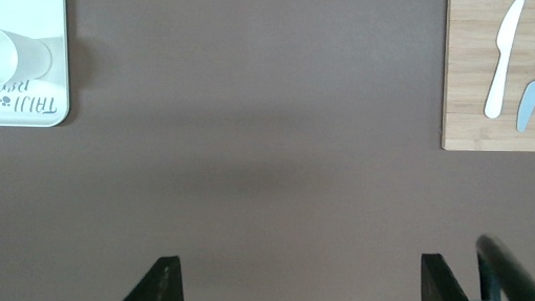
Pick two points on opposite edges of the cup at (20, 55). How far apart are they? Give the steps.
Actual span: about 6.1 cm
Opposite edges: (20, 35), (20, 81)
Span in the image = 81 - 35 = 46 px
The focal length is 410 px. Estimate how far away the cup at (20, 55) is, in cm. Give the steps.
Depth = focal length * actual span / span in the image = 410 * 6.1 / 46 = 54.4 cm
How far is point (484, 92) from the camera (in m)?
0.583
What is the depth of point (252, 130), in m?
0.600
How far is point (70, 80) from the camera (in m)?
0.591
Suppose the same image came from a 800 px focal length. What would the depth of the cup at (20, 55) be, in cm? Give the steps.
Depth = focal length * actual span / span in the image = 800 * 6.1 / 46 = 106.1 cm
